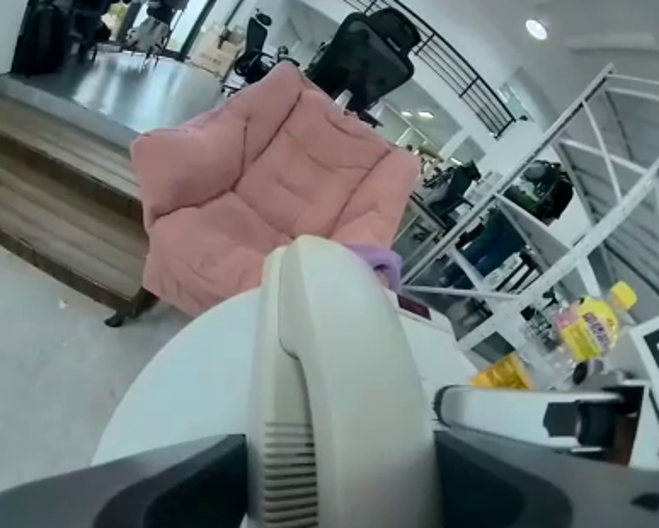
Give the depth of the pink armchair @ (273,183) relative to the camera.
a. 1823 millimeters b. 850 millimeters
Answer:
b
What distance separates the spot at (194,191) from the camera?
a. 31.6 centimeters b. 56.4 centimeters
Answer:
b
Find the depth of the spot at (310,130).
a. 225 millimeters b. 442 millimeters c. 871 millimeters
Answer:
c
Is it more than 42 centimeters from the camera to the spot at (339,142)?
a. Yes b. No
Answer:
a
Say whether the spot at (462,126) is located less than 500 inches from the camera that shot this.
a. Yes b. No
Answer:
a
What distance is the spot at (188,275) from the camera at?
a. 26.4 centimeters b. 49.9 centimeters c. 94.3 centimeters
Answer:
b
